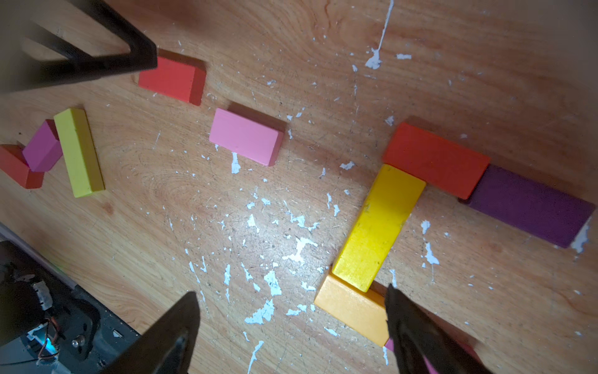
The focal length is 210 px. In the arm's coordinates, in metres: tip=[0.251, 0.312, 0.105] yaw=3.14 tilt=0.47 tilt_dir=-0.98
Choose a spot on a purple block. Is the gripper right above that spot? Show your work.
Purple block: at (529, 203)
Where the gripper would land: (322, 236)
Offset right in the picture ≈ 0.131 m
Offset up in the picture ≈ 0.035 m
Picture right, in the arm's axes = (cos(yaw), sin(yaw)) = (cos(3.14), sin(3.14)) = (-1.000, 0.002)
Picture up, in the arm's axes = (-sin(yaw), cos(yaw)) = (-0.002, -1.000)
Move = offset right · picture right + offset up · picture up = 0.131 · (-1.000, 0.002) + 0.035 · (-0.002, -1.000) = (-0.131, -0.035) m
New position = tip + move = (0.251, 0.312) + (-0.131, -0.035) = (0.120, 0.277) m
Distance to move = √((-0.131)² + (-0.035)²) = 0.136 m
Lined up (within 0.02 m)? 0.136 ≥ 0.02, so no
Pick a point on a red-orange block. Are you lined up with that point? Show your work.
Red-orange block: at (435, 160)
Where the gripper would land: (322, 236)
Offset right in the picture ≈ 0.078 m
Offset up in the picture ≈ 0.061 m
Picture right, in the arm's axes = (cos(yaw), sin(yaw)) = (cos(3.14), sin(3.14)) = (-1.000, 0.002)
Picture up, in the arm's axes = (-sin(yaw), cos(yaw)) = (-0.002, -1.000)
Move = offset right · picture right + offset up · picture up = 0.078 · (-1.000, 0.002) + 0.061 · (-0.002, -1.000) = (-0.078, -0.061) m
New position = tip + move = (0.251, 0.312) + (-0.078, -0.061) = (0.173, 0.251) m
Distance to move = √((-0.078)² + (-0.061)²) = 0.099 m
Lined up (within 0.02 m)? 0.099 ≥ 0.02, so no
